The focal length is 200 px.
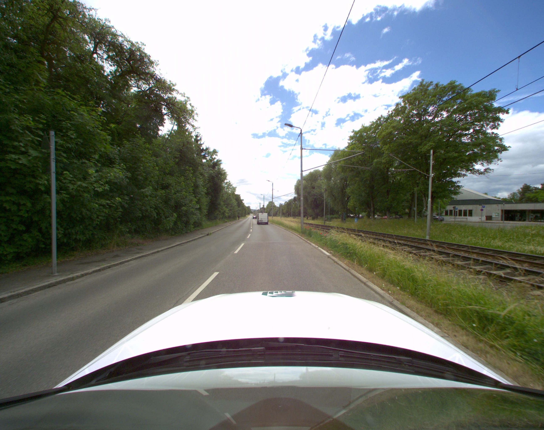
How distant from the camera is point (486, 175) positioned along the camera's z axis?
18181mm

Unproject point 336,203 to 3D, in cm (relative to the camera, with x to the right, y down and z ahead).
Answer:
(1564, -257, 5208)

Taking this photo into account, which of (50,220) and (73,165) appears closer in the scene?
(50,220)

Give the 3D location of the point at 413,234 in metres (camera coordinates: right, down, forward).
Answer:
(13.49, 1.95, 19.90)

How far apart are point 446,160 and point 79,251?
30.1 metres

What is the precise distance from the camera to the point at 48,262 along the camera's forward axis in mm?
6238

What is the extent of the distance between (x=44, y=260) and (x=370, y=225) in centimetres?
3379

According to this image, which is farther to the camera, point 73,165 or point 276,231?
point 276,231

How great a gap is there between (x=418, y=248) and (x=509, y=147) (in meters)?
17.3

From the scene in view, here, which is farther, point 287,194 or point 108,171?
point 287,194

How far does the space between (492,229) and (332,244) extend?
1662 centimetres

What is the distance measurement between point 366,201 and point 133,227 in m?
32.9

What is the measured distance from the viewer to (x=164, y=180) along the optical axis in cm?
1524

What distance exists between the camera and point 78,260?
265 inches

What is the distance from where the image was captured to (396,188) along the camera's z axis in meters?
29.3

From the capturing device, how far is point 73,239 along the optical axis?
7.09 meters

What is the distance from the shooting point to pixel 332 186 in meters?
50.2

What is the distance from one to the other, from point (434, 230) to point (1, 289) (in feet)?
87.3

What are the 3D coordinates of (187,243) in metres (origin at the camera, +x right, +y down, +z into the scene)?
(-5.25, 1.72, 12.08)

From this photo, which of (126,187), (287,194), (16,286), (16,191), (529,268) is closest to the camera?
(16,286)

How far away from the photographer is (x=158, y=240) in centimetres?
1183

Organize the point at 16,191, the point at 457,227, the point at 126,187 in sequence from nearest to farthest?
the point at 16,191, the point at 126,187, the point at 457,227

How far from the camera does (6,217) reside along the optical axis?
212 inches
